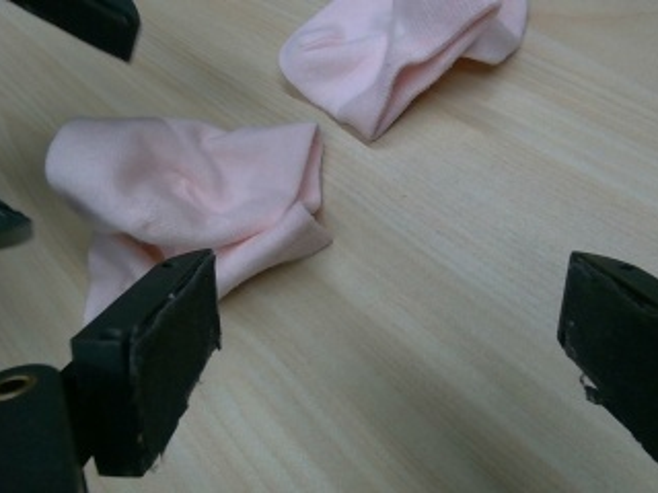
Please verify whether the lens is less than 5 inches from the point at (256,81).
No.

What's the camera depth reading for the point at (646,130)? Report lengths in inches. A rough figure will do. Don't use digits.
Six inches.

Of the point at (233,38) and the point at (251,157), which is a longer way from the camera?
The point at (233,38).

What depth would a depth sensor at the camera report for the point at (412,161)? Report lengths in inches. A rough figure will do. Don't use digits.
Six inches.

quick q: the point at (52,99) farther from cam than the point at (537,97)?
Yes.

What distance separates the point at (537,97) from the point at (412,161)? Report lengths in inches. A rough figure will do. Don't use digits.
Two inches.

